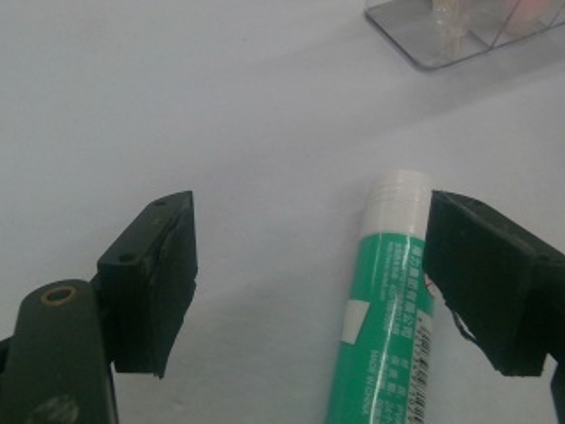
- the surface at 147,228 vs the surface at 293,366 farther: surface at 293,366
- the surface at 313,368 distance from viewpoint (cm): 12
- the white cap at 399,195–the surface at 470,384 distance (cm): 6
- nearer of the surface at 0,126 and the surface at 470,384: surface at 470,384
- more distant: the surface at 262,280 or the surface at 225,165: surface at 225,165
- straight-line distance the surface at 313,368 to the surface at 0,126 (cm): 17
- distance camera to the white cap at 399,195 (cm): 13
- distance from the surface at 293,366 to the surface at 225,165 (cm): 8
